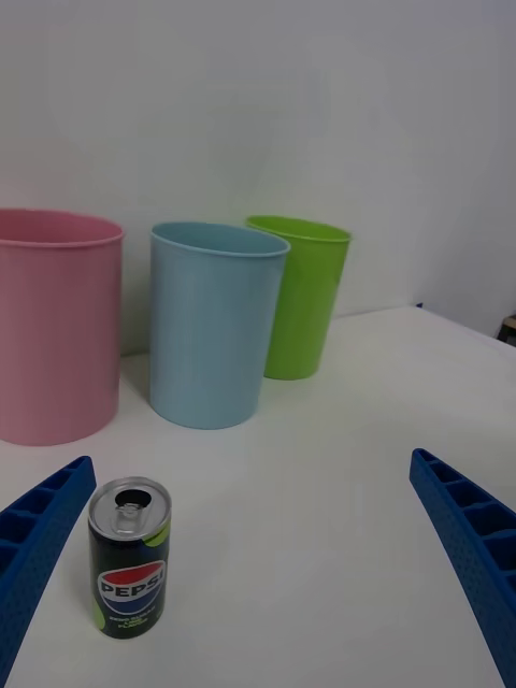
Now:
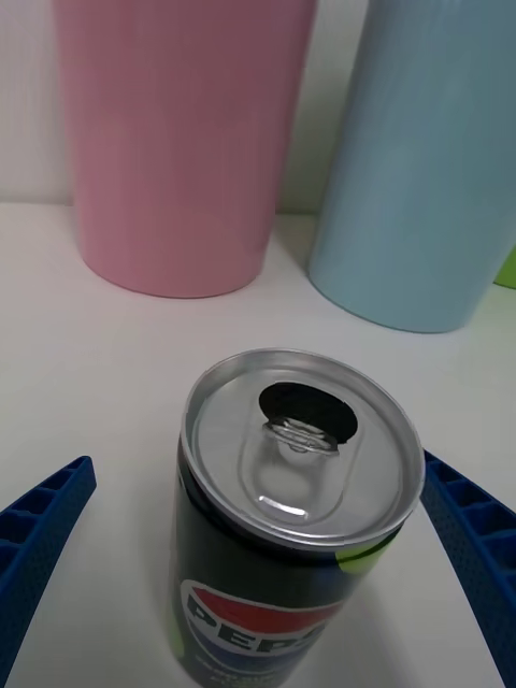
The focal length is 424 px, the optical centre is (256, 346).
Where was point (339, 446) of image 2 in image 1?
[144, 508]
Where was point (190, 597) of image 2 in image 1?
[102, 582]
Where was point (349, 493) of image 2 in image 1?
[147, 521]
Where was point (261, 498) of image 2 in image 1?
[118, 531]
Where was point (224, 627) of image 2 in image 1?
[116, 588]
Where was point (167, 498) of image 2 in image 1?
[81, 565]
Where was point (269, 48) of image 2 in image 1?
[97, 304]
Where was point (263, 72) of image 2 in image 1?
[96, 314]
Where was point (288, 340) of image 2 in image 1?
[140, 453]
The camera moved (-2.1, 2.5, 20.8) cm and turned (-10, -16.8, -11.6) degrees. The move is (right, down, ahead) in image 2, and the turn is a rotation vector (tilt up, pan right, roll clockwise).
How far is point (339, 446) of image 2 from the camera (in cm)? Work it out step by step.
In image 1: (144, 508)
Lens distortion: small
Without the rotation = (144, 508) rotated by (10, 16.8, 11.6) degrees = (252, 412)
Parallax in x = 252 − 339 = -87 px
Pixels from centre = 252 − 256 = -4 px
Depth = (focal length × move right − pixels from centre × move ahead) / parallax = (424 × (-2.1) − (-4) × 20.8) / (-87) = (-890.4 − (-83.2)) / (-87) = -807.2 / (-87) = 9.3 cm
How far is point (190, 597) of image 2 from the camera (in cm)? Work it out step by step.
In image 1: (102, 582)
Lens distortion: small
Without the rotation = (102, 582) rotated by (10, 16.8, 11.6) degrees = (207, 462)
Parallax in y = 462 − 597 = -135 px
Pixels from centre = 462 − 346 = 116 px
Depth = (focal length × move down − pixels from centre × move ahead) / parallax = (424 × 2.5 − 116 × 20.8) / (-135) = (1060 − 2412.8) / (-135) = -1352.8 / (-135) = 10.0 cm
